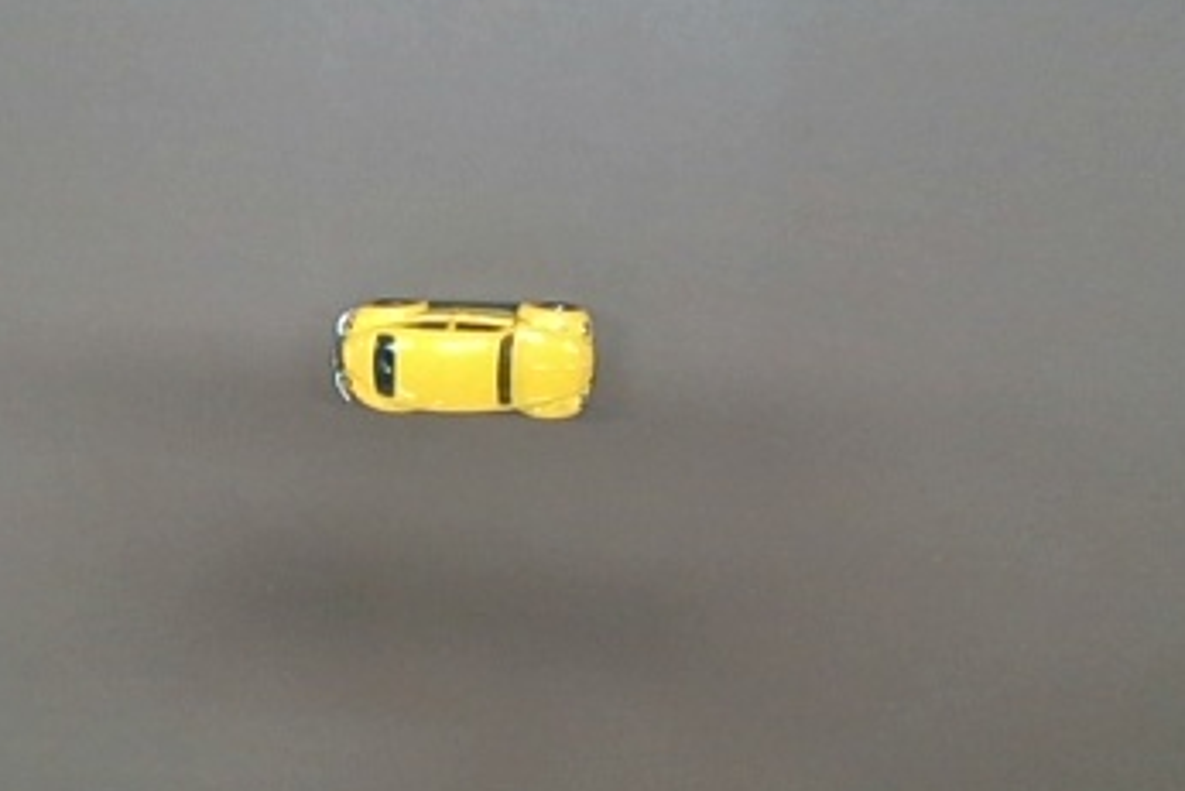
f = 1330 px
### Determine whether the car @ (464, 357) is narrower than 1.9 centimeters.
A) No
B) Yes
A)

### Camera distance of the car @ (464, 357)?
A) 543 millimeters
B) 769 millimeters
A)

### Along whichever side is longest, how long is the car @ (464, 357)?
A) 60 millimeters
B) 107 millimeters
B)

